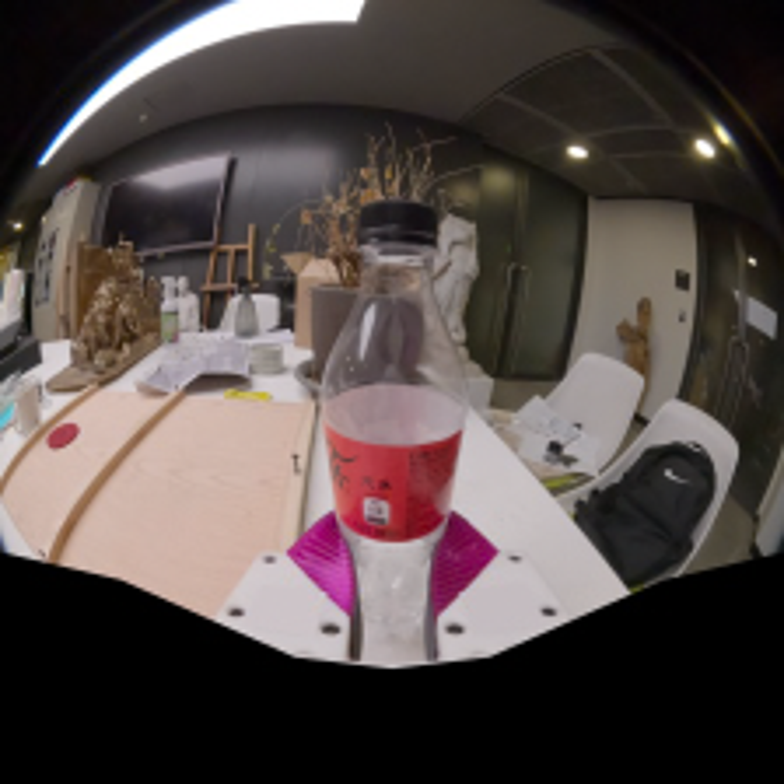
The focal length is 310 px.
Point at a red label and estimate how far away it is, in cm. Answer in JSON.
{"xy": [386, 495], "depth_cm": 9.3}
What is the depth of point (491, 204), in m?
2.639
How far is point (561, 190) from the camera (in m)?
2.720
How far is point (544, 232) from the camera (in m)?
2.877
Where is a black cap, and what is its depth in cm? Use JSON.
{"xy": [386, 218], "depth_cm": 8.0}
